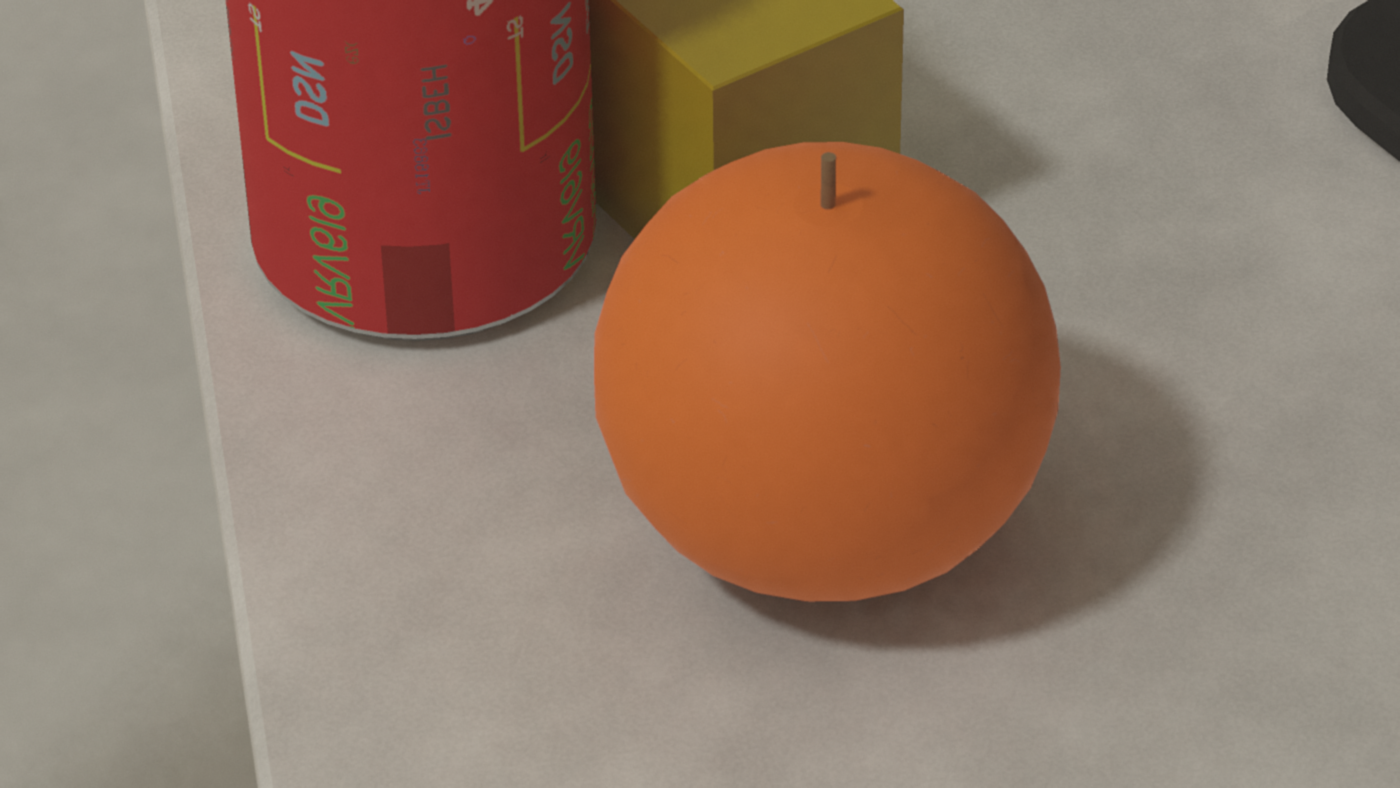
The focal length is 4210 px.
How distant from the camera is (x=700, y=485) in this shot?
69.6cm

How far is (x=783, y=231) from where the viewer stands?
696 millimetres

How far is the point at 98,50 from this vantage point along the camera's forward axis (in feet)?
6.174

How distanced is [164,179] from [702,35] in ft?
3.511

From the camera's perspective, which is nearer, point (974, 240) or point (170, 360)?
point (974, 240)

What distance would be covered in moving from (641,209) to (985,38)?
0.315 feet

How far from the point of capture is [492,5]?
738mm

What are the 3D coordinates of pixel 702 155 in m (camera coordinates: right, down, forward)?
(0.000, -0.044, 0.770)

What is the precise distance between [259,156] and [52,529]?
89.9cm

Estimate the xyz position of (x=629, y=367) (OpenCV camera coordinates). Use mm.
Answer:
(-12, -4, 702)

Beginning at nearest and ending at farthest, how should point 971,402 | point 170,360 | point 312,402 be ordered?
point 971,402
point 312,402
point 170,360

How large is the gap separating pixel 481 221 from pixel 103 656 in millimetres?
860

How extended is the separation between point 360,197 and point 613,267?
2.47 inches

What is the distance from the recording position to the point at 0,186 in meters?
1.810

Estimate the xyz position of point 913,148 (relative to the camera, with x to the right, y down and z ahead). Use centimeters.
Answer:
(4.2, -4.8, 83.0)

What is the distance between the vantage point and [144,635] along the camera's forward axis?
5.267 ft

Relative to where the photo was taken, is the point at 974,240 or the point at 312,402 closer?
the point at 974,240

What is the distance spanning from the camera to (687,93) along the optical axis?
76.5 centimetres

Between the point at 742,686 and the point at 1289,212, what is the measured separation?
0.543 feet

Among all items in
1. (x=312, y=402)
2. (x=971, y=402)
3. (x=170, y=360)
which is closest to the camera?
(x=971, y=402)

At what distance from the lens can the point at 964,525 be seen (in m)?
0.704

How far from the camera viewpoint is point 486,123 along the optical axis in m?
0.754
